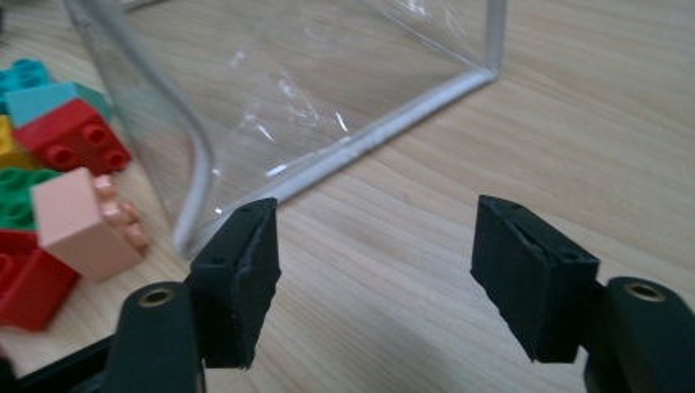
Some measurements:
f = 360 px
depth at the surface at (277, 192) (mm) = 170
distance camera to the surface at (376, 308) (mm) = 136
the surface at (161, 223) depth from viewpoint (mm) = 162
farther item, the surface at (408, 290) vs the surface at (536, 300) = surface at (408, 290)
